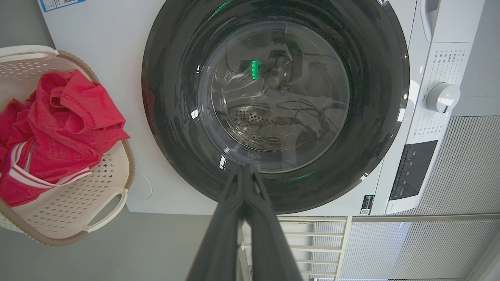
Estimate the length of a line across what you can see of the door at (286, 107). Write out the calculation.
Actual size ~ 42.7 cm
Opposite edges: (144, 107), (402, 107)
Size in pixels = 402 - 144 = 258 px
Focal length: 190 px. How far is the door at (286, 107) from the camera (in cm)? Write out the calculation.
Depth = focal length * actual size / size in pixels = 190 * 42.7 / 258 = 31.4 cm
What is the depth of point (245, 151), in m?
0.418
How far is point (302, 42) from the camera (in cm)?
31.6
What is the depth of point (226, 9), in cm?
28.1
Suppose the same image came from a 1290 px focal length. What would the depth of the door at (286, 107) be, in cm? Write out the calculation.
Depth = focal length * actual size / size in pixels = 1290 * 42.7 / 258 = 213.5 cm
